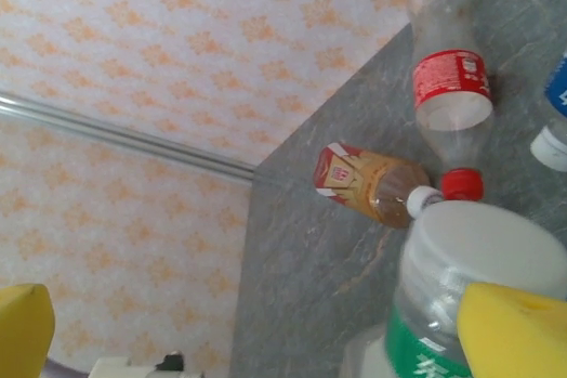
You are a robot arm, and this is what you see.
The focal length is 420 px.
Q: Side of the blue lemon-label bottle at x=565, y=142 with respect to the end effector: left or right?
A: right
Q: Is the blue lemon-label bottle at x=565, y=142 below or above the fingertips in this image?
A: above
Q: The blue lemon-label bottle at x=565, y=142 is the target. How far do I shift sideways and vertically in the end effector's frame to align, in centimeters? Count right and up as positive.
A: 20.0, -4.4
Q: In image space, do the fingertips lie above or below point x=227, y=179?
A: below
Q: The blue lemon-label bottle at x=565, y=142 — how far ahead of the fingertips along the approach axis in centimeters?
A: 17.3
